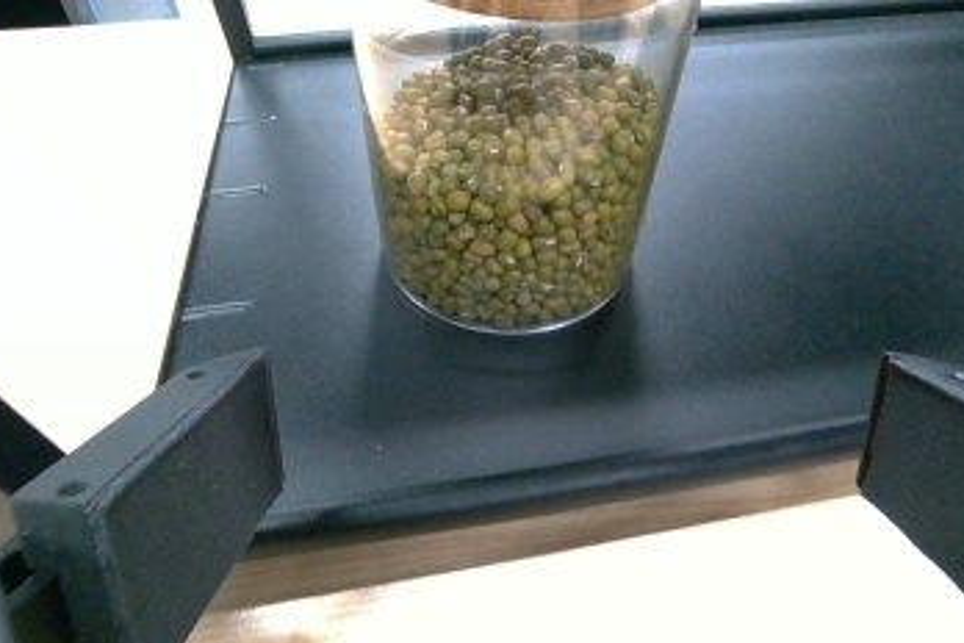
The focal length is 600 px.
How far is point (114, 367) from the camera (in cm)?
14.4
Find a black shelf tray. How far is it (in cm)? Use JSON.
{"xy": [873, 217], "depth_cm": 17.1}
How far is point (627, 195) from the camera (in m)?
0.124
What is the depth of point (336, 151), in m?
0.185
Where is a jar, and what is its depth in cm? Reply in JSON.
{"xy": [519, 90], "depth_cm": 10.3}
